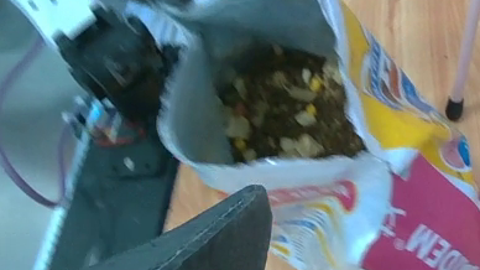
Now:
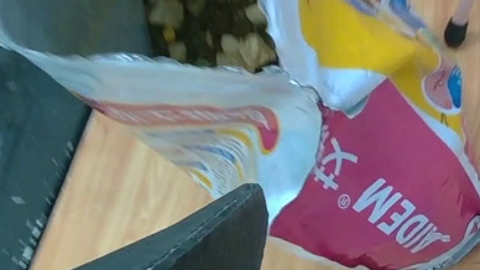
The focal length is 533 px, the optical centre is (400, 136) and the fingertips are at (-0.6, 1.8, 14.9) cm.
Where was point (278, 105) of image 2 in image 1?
[359, 178]
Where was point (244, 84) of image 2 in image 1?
[341, 166]
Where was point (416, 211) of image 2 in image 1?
[450, 247]
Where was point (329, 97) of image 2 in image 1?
[391, 168]
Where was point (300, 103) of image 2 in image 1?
[377, 173]
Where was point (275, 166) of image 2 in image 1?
[357, 222]
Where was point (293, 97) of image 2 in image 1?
[372, 170]
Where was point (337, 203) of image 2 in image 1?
[394, 246]
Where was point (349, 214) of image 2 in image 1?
[404, 254]
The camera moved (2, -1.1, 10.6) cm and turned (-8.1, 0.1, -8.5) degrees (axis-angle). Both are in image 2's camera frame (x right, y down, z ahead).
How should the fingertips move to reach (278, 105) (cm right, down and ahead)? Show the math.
In image 1: (359, 178)
Lens distortion: small
Corrected for the turn = (359, 178) rotated by (8.1, -0.1, 8.5) degrees = (358, 96)
Shift in x = 358 - 278 = 80 px
Pixels from centre = 358 - 400 = -42 px
Depth = (focal length · move right - pixels from centre · move ahead) / shift = (533 · 2 - (-42) · 10.6) / 80 = (1066 - (-445.2)) / 80 = 1511.2 / 80 = 18.9 cm
Right of the camera = (x - centre x) · depth / focal length = (278 - 400) · 18.9 / 533 = -4.3 cm
Down from the camera = (y - centre y) · depth / focal length = (105 - 136) · 18.9 / 533 = -1.1 cm
Offset = (right, down, depth) - fingertips = (-4.3, -1.1, 18.9) - (-0.6, 1.8, 14.9) = (-3.7, -2.9, 4.0) cm
Would the fingertips close on that exact spot? no
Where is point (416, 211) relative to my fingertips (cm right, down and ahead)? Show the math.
In image 1: (450, 247)
Lens distortion: small
Corrected for the turn = (450, 247) rotated by (8.1, -0.1, 8.5) degrees = (437, 176)
Shift in y = 176 - 211 = -35 px
Pixels from centre = 176 - 136 = 40 px
Depth = (focal length · move down - pixels from centre · move ahead) / shift = (533 · (-1.1) - 40 · 10.6) / (-35) = (-586.3 - 424) / (-35) = -1010.3 / (-35) = 28.9 cm
Right of the camera = (x - centre x) · depth / focal length = (416 - 400) · 28.9 / 533 = 0.9 cm
Down from the camera = (y - centre y) · depth / focal length = (211 - 136) · 28.9 / 533 = 4.1 cm
Offset = (right, down, depth) - fingertips = (0.9, 4.1, 28.9) - (-0.6, 1.8, 14.9) = (1.5, 2.3, 14.0) cm
Would the fingertips close on that exact spot? no
